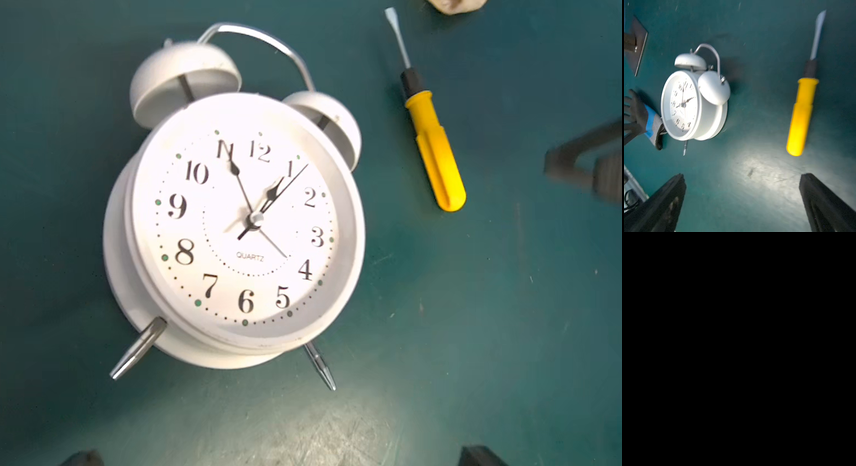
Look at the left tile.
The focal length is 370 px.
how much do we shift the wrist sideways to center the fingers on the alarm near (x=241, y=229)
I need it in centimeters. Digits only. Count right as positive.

-1.7

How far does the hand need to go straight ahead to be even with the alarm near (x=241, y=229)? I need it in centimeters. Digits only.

7.3

